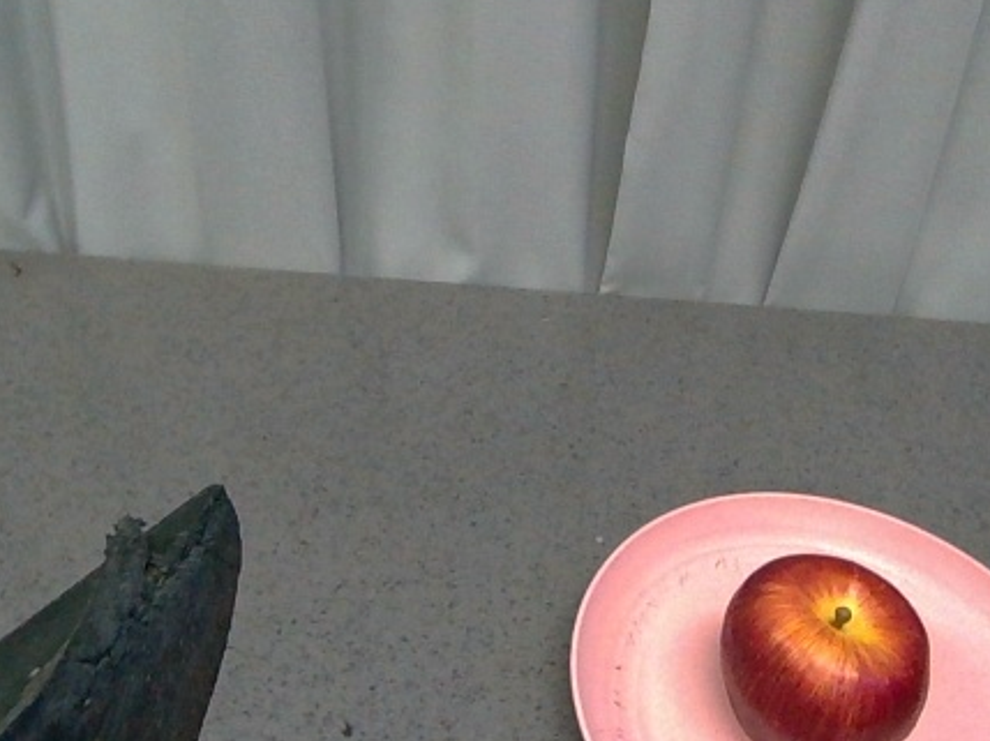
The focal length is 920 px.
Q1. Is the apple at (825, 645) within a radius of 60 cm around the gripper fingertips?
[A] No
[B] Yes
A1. B

